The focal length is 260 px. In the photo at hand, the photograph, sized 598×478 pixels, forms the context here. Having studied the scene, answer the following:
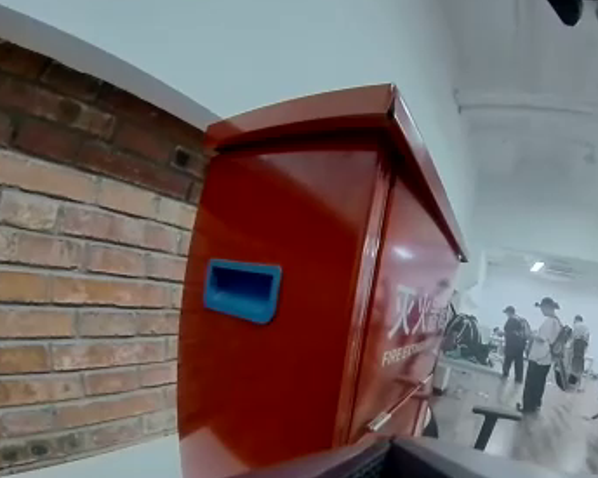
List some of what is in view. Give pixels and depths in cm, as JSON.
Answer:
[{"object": "blue recessed handle", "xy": [240, 291], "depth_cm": 18.9}]

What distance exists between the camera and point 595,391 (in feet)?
5.152

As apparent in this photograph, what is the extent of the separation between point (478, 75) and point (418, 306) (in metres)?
2.476

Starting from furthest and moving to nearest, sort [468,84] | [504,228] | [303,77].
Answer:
[504,228] > [468,84] > [303,77]

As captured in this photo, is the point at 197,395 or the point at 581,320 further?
the point at 581,320

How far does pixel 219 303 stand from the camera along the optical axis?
0.199 metres

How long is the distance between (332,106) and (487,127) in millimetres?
2887

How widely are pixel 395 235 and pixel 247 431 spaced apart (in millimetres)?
174

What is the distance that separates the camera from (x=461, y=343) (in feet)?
6.458

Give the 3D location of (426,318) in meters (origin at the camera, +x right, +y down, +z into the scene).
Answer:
(0.135, 0.084, 0.251)

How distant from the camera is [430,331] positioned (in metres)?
0.270

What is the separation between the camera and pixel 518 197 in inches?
99.80

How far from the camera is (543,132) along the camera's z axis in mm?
1776

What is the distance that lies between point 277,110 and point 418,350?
0.831 ft

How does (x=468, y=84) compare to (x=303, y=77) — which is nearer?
(x=303, y=77)

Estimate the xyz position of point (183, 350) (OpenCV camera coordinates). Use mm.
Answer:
(-109, 94, 230)

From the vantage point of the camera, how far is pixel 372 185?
146mm

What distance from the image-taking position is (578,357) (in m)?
1.882
